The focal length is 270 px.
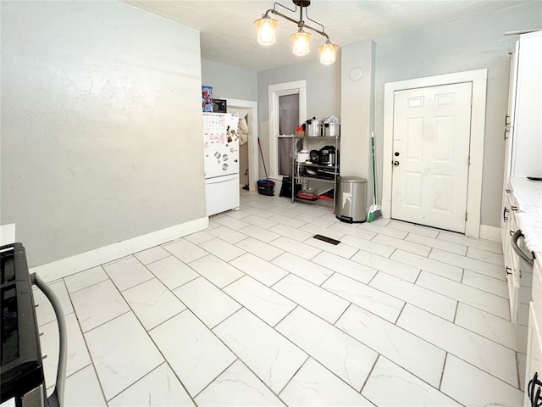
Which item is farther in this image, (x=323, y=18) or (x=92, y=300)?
(x=323, y=18)

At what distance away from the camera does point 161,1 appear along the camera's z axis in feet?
8.95

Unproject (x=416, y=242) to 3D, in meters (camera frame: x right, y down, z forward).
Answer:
(1.74, 0.47, 3.29)

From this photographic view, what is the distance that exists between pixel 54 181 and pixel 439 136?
434 cm

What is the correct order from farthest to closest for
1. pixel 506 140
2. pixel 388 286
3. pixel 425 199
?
pixel 425 199 > pixel 506 140 > pixel 388 286

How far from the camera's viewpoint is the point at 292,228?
3.86m

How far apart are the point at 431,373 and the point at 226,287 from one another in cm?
156

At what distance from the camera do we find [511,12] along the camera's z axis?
9.55 ft

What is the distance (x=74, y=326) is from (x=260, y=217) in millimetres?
2830

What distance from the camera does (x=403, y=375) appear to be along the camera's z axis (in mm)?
1501

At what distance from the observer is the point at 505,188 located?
2811mm

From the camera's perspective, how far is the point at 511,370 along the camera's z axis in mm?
1506

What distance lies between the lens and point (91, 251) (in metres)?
2.78

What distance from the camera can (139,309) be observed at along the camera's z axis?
2.09m

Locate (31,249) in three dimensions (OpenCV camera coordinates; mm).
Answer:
(-2124, 410, 2432)

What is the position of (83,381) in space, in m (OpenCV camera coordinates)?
(-1.02, 0.96, 1.48)

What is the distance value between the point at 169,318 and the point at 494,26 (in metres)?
4.36

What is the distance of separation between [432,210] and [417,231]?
1.22 ft

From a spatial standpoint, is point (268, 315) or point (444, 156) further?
point (444, 156)

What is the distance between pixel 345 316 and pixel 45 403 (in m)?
1.80

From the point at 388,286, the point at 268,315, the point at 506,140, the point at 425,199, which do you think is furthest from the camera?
the point at 425,199

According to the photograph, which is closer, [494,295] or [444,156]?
[494,295]

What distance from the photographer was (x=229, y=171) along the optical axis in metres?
4.46
